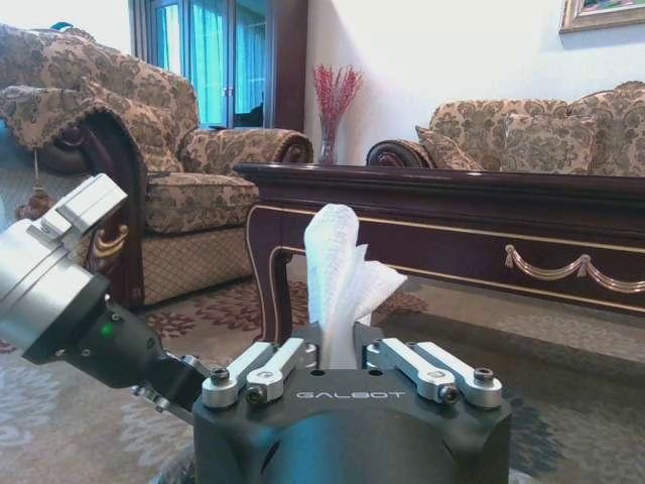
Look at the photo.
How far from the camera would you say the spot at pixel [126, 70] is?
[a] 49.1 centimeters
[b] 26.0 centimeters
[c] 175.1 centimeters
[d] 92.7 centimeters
[c]
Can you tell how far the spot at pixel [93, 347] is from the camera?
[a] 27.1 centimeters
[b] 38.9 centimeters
[a]
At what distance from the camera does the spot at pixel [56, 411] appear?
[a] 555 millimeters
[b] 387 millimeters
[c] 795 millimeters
[c]
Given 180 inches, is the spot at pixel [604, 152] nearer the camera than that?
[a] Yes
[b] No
[a]
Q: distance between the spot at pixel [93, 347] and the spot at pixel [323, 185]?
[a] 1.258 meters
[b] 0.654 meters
[b]
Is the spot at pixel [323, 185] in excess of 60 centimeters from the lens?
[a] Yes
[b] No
[a]
